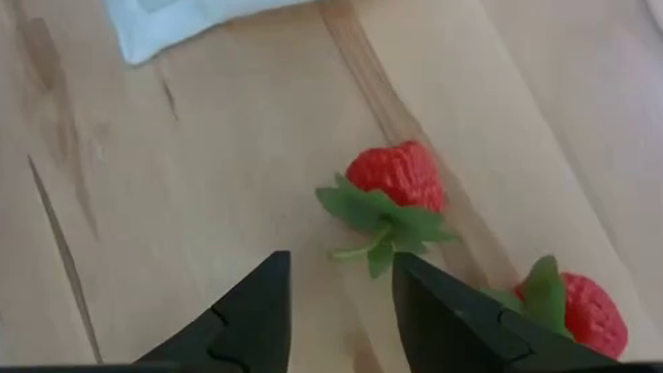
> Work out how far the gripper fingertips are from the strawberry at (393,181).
about 0.033 m
